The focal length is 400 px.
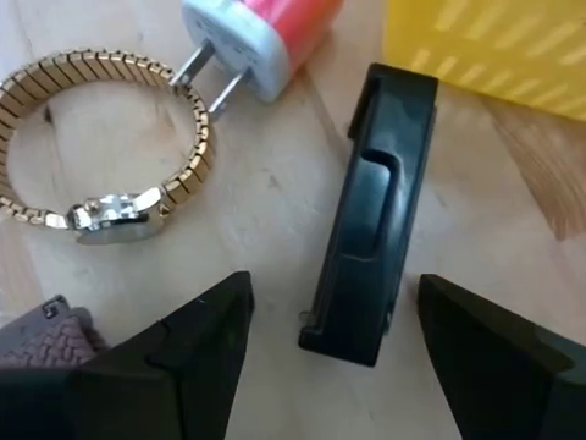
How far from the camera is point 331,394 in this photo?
0.10 metres

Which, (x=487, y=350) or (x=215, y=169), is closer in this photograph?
(x=487, y=350)

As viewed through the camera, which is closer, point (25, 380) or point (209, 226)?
point (25, 380)

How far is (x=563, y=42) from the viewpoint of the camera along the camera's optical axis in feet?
0.25

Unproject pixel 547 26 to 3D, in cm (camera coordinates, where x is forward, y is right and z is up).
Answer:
(7.2, 4.7, 3.6)

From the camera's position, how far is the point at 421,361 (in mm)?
106

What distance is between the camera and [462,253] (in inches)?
4.34

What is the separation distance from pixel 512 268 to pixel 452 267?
0.055ft

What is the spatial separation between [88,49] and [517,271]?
13.7 cm

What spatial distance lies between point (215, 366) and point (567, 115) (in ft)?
0.38

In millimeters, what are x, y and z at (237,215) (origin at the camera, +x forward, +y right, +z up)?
(113, -16, 1)

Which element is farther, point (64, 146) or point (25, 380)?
point (64, 146)

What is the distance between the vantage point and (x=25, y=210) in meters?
0.10

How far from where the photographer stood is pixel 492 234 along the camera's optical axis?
0.364 ft

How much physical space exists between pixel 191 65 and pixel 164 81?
0.046ft

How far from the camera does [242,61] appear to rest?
101mm

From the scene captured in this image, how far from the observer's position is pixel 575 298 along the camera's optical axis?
108 mm
